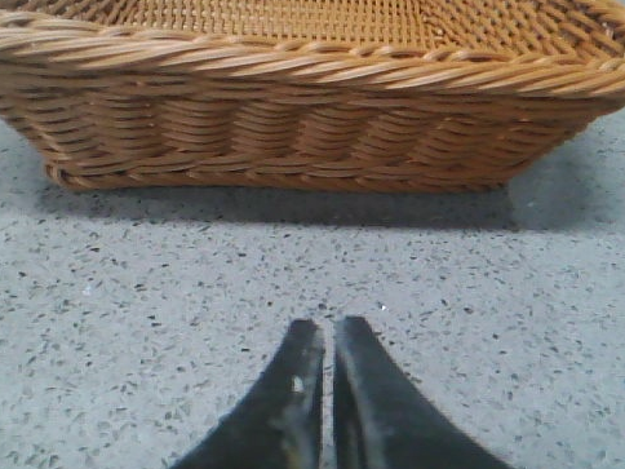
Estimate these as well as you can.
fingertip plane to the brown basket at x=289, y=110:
92 millimeters.
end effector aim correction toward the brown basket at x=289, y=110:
10 millimeters left, 34 millimeters up.
